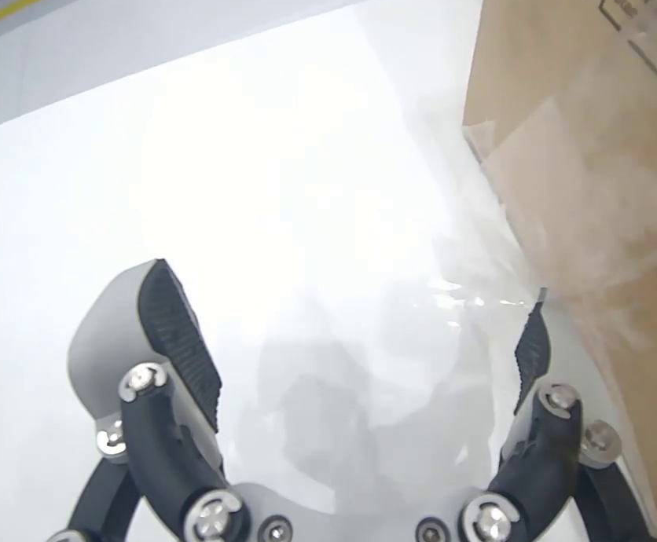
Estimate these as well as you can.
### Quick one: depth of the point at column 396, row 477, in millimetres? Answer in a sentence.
The point at column 396, row 477 is at a depth of 148 mm.

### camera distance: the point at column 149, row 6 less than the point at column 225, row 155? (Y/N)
N

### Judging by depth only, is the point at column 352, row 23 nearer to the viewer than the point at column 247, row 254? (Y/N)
N

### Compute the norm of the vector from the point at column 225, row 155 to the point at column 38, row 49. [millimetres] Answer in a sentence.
A straight line from the point at column 225, row 155 to the point at column 38, row 49 would be 1770 mm long.

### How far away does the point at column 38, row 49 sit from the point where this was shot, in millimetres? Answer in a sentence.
Seen from the camera, the point at column 38, row 49 lies at a depth of 1421 mm.

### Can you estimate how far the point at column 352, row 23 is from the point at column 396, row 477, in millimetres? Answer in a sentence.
A string stretched from the point at column 396, row 477 to the point at column 352, row 23 would measure 272 mm.

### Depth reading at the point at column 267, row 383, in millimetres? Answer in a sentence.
The estimated depth of the point at column 267, row 383 from the camera is 172 mm.

